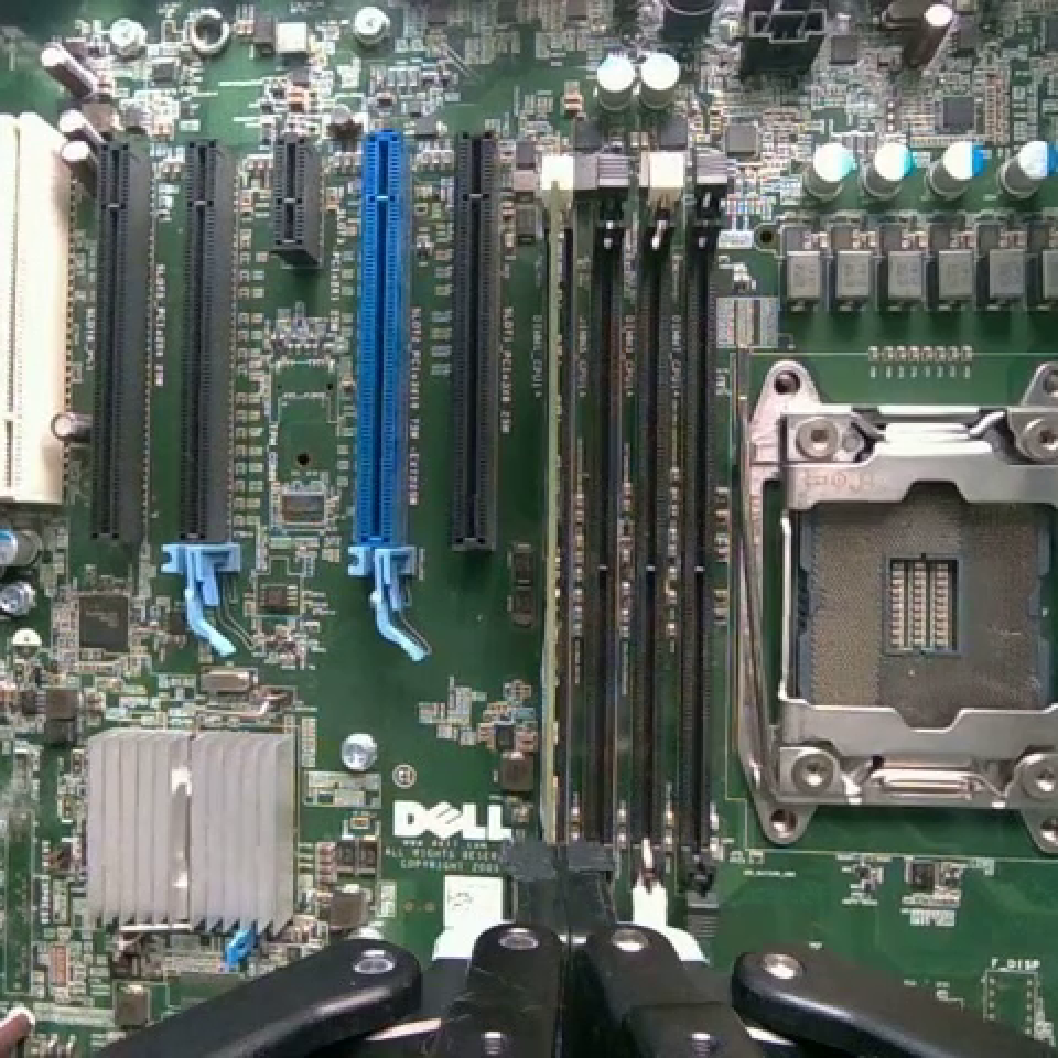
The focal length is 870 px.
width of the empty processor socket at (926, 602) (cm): 4.9
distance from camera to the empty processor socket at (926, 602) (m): 0.186
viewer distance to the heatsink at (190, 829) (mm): 192
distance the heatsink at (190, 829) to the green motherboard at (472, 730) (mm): 66
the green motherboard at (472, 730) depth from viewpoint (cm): 19.5
